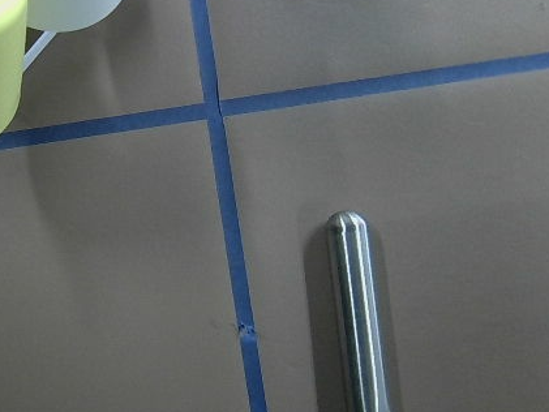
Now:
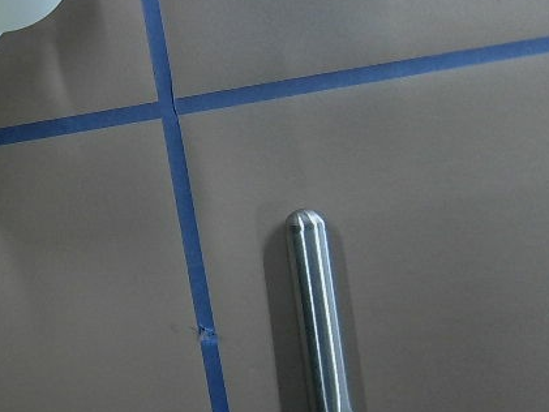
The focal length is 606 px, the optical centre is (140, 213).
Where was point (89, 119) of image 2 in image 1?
[136, 118]
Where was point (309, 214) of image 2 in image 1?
[351, 216]
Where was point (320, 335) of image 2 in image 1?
[359, 334]
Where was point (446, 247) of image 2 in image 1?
[486, 251]
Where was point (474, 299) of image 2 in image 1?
[512, 304]
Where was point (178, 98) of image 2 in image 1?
[223, 100]
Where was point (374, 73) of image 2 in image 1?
[417, 79]
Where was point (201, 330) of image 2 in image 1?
[241, 327]
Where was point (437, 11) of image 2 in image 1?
[480, 19]
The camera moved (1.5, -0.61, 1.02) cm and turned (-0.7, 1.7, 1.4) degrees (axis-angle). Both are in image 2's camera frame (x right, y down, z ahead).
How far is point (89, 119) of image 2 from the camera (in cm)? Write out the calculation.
Same point in image 1: (136, 118)
Lens distortion: small
With the camera's turn undone = (136, 118) rotated by (0.7, -1.7, -1.4) degrees = (116, 111)
Parallax in x = 116 - 89 = 27 px
Pixels from centre = 116 - 140 = -24 px
Depth = (focal length × move right - pixels from centre × move ahead) / parallax = (606 × 1.5 - (-24) × 1.02) / 27 = (909 - (-24.48)) / 27 = 933.48 / 27 = 34.6 cm
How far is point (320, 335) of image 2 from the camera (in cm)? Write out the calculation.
Same point in image 1: (359, 334)
Lens distortion: small
With the camera's turn undone = (359, 334) rotated by (0.7, -1.7, -1.4) degrees = (341, 320)
Parallax in x = 341 - 320 = 21 px
Pixels from centre = 341 - 140 = 201 px
Depth = (focal length × move right - pixels from centre × move ahead) / parallax = (606 × 1.5 - 201 × 1.02) / 21 = (909 - 205.02) / 21 = 703.98 / 21 = 33.5 cm
